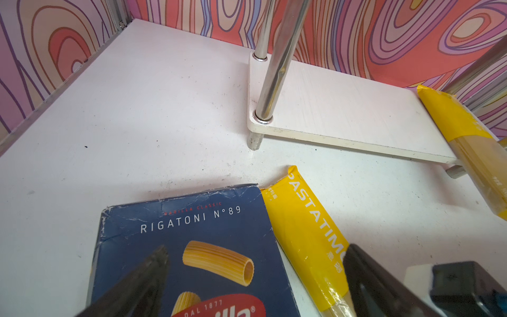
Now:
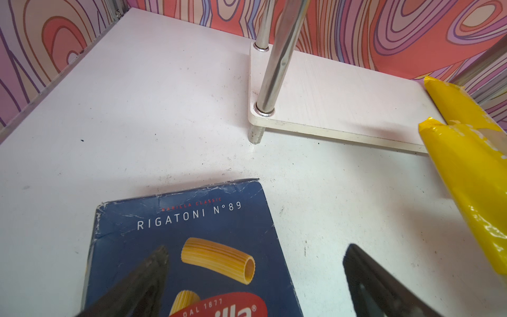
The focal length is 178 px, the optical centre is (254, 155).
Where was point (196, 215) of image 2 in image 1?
[197, 219]
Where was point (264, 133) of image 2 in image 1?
[263, 140]
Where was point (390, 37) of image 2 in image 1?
[384, 47]
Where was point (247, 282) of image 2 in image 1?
[246, 284]
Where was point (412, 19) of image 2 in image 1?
[405, 30]
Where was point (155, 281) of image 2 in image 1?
on the gripper
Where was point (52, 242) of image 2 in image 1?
[56, 246]
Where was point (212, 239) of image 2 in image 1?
[212, 242]
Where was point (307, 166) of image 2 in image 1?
[305, 171]
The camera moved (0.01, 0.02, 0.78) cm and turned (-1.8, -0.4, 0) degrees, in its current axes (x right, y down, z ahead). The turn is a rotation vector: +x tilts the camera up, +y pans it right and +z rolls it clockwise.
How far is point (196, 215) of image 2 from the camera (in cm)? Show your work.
Same point in image 1: (197, 219)
Lens distortion: small
Corrected for the turn = (197, 219) rotated by (1.8, 0.4, 0) degrees = (199, 213)
Shift in x = 199 - 196 = 3 px, too small to triangulate
Estimated depth ≈ 15.8 cm
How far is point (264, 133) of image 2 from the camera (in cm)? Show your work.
Same point in image 1: (263, 140)
Lens distortion: small
Corrected for the turn = (263, 140) rotated by (1.8, 0.4, 0) degrees = (264, 134)
Shift in y = 134 - 133 = 1 px, too small to triangulate
Estimated depth ≈ 31.5 cm
